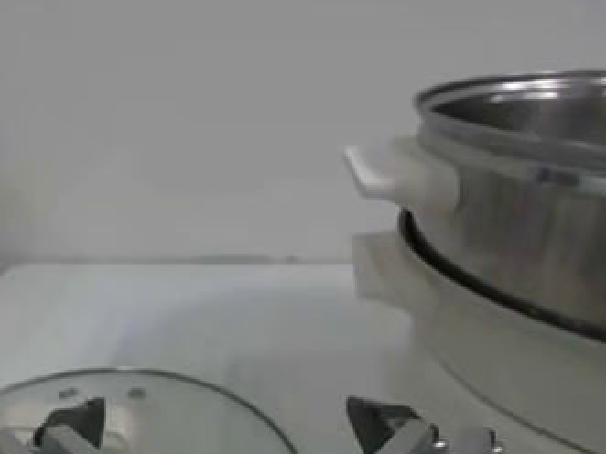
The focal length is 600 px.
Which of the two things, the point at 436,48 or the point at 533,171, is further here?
the point at 436,48

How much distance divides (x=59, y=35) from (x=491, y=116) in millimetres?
434

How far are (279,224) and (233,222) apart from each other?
51 millimetres

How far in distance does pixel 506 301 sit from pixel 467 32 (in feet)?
1.354

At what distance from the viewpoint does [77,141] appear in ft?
2.103

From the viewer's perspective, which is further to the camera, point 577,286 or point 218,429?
point 218,429

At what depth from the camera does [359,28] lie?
61.8 cm

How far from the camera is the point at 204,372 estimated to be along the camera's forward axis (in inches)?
18.78

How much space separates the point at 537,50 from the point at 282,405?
425 mm

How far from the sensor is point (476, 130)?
278 mm

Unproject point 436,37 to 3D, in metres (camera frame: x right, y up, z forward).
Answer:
(0.124, 0.181, 0.624)

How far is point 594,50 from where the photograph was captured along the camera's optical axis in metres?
0.635

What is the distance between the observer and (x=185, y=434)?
0.396 metres

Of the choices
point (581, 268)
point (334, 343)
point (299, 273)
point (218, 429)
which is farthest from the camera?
point (299, 273)

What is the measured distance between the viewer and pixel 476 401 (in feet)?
1.040

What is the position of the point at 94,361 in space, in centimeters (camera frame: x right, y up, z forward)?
(-17.7, -11.4, 48.3)

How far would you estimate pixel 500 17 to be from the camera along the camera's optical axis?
2.035ft

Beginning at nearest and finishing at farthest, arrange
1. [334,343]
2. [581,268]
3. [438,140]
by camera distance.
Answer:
[581,268] → [438,140] → [334,343]

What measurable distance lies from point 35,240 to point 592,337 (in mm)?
601

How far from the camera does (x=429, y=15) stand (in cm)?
61.7

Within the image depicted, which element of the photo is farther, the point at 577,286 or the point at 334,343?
the point at 334,343

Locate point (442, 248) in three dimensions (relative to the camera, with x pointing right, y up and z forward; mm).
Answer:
(68, -11, 321)
